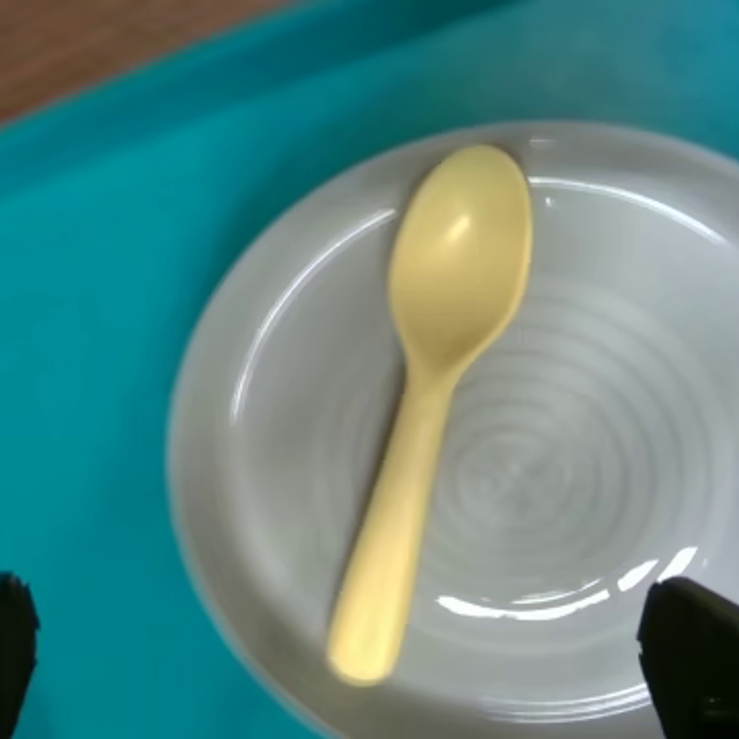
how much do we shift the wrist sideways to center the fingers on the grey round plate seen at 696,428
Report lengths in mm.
93 to the right
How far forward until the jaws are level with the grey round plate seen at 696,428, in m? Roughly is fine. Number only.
0.08
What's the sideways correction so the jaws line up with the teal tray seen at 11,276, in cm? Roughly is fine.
10 to the left
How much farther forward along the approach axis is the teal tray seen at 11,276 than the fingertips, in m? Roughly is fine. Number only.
0.12
